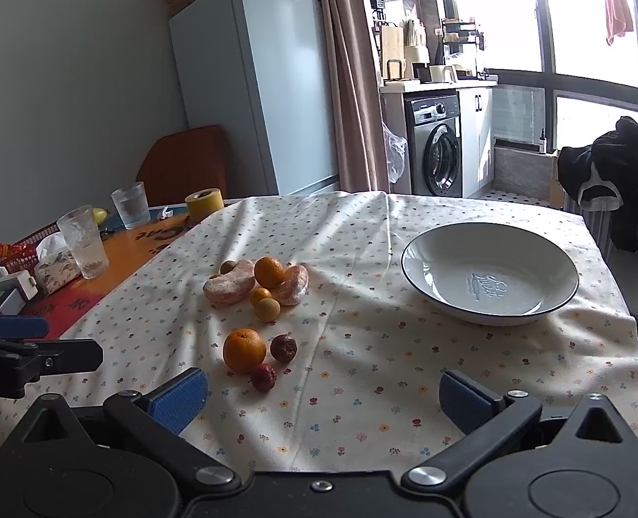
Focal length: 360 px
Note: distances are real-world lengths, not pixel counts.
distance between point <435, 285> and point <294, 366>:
185 mm
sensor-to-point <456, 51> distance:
2436 mm
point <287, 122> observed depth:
1215 mm
